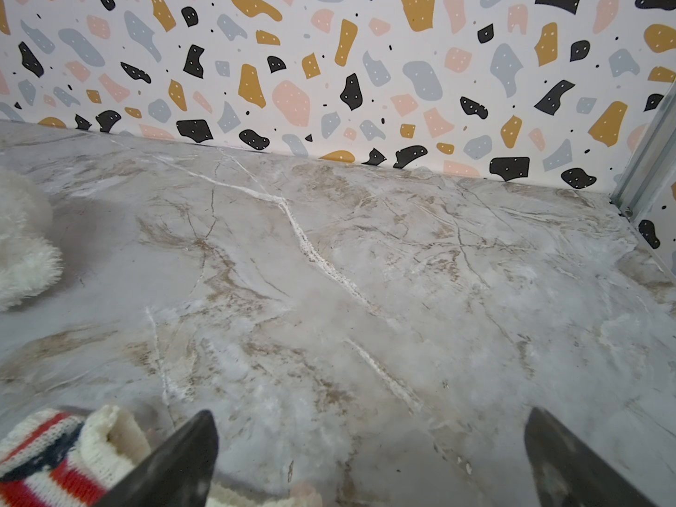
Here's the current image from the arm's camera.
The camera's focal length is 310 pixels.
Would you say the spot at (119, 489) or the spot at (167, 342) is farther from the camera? the spot at (167, 342)
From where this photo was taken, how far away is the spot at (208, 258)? around 304 mm
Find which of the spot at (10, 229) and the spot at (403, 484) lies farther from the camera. the spot at (10, 229)
